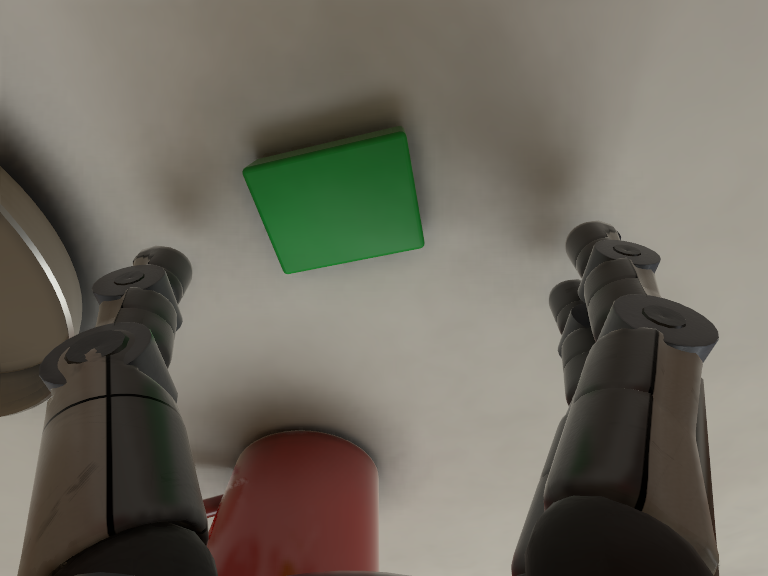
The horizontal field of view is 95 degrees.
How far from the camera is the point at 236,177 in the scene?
13.7cm

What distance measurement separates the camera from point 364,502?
198mm

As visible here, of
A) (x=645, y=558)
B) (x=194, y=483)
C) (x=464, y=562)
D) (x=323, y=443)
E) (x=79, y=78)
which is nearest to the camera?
(x=645, y=558)

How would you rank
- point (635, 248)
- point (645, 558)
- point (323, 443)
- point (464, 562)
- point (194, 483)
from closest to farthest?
point (645, 558)
point (194, 483)
point (635, 248)
point (323, 443)
point (464, 562)

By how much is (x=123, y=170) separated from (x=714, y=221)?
24.1 centimetres

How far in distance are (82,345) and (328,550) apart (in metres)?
0.149

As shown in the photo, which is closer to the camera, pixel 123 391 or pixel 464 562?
pixel 123 391

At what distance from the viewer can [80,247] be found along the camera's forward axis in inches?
6.02

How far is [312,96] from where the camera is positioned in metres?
0.123

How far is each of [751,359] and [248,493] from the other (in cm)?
27.8

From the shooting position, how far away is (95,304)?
0.553 feet

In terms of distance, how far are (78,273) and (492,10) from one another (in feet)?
0.649

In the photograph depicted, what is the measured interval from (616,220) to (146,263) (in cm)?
18.0

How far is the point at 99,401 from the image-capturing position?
0.062 metres

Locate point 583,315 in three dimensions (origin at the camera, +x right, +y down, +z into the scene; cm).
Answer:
(6.3, 0.9, 11.0)

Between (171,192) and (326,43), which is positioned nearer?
(326,43)

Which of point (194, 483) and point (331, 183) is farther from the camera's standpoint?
point (331, 183)

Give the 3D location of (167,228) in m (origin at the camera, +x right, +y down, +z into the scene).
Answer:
(-0.092, -0.025, 0.148)

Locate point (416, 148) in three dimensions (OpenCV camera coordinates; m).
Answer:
(0.012, -0.053, 0.132)

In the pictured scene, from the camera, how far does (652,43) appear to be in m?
0.115

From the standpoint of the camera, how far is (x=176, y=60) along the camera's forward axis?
4.61 inches

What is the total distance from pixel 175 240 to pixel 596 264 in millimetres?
159

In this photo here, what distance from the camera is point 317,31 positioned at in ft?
0.371
